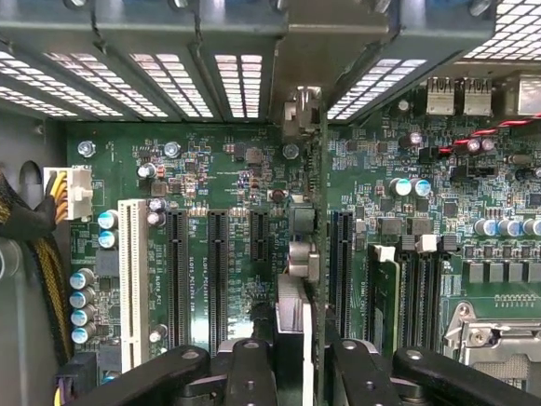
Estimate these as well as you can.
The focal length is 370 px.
Query: Please report the distance between the lens and the point at <385, 40>. In centimetres, please.
Result: It's 8.1cm away.
Query: Need depth of the point at <313, 230> from the camera. In centimetres, please.
Result: Around 12.9cm.
Query: Would you say the point at <29, 371> sits under 9cm away from the camera? (yes/no)
Result: No
Query: Could you estimate how far the point at <304, 250> is from the camera? In centimetres, please.
Result: Roughly 13.3cm.
Query: Work out how far the point at <29, 371> is from the point at <304, 250>. In centimetres, please.
Result: About 13.5cm apart.
Query: The point at <385, 40> to the point at <313, 230>, how far? In centimetres, please.
Result: approx 6.7cm
Query: please estimate depth for the point at <320, 196>
In centimetres, please.
Result: Close to 12.0cm.
Query: Depth check: is the point at <291, 392> in front of the point at <164, 234> from the camera's point of view? (yes/no)
Result: Yes
